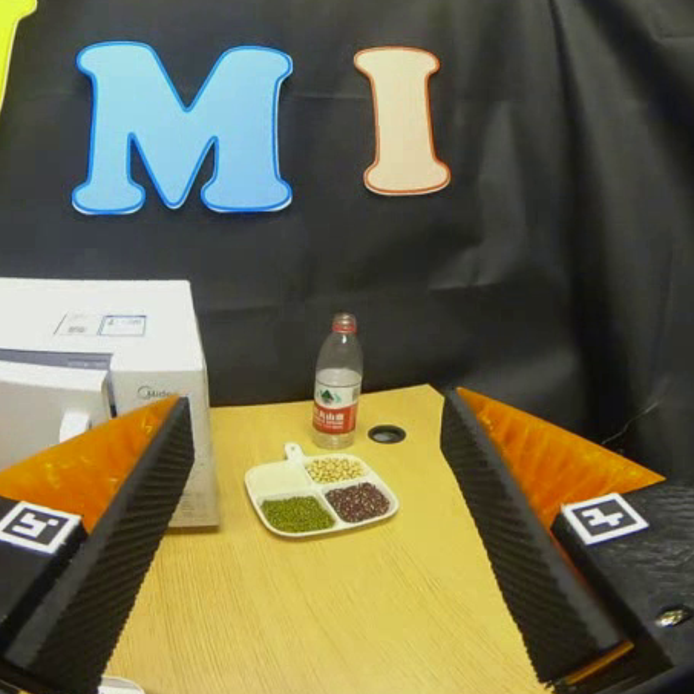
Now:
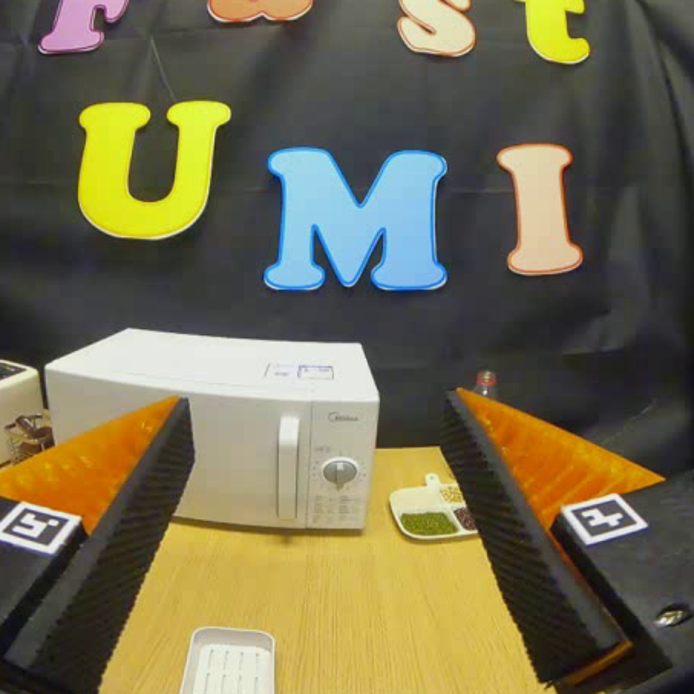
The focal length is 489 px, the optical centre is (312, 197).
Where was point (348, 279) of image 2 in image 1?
[173, 200]
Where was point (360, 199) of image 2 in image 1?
[188, 102]
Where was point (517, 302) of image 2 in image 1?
[374, 228]
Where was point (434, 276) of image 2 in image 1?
[276, 195]
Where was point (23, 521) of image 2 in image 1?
on the gripper
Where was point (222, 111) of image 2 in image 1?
[28, 1]
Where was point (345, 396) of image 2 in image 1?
[154, 363]
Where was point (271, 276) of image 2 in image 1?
[81, 198]
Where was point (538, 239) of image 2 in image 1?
[399, 154]
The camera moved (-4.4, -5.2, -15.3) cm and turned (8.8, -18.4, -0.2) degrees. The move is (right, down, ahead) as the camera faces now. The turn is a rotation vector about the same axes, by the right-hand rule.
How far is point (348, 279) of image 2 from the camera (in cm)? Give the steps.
Same point in image 1: (173, 200)
Lens distortion: too large to triangulate
Estimated depth: about 88.8 cm
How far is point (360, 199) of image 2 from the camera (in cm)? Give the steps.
Same point in image 1: (188, 102)
Lens distortion: too large to triangulate
Estimated depth: about 91.7 cm
